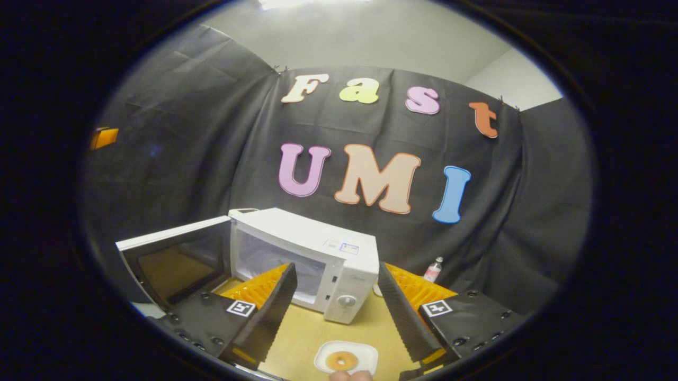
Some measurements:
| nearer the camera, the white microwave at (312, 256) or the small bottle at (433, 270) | the white microwave |
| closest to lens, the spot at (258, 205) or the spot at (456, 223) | the spot at (456, 223) |
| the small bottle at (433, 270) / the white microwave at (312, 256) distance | 562 mm |
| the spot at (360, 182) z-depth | 822 mm |
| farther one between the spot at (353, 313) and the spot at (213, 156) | the spot at (213, 156) |
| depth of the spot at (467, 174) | 696 mm |
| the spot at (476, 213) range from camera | 679 mm |
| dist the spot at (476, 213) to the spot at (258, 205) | 1214 mm |
